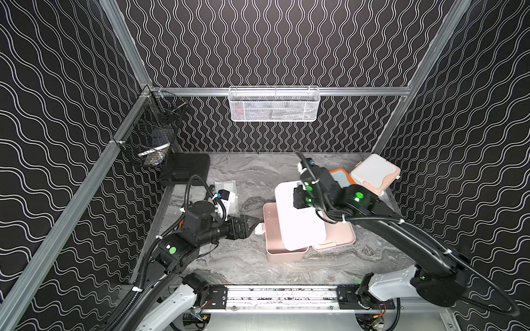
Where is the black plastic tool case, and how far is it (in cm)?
(194, 168), 109.3 cm
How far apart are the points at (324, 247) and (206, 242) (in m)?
0.428
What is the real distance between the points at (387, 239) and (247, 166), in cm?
83.2
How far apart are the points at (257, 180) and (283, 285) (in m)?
0.517
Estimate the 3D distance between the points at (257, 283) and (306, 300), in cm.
19.1
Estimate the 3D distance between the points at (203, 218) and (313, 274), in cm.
54.7
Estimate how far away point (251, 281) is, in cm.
80.0
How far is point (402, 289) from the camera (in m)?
0.528
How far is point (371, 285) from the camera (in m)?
0.639
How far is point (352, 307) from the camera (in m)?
0.735
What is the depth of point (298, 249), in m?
0.671
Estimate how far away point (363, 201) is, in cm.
45.5
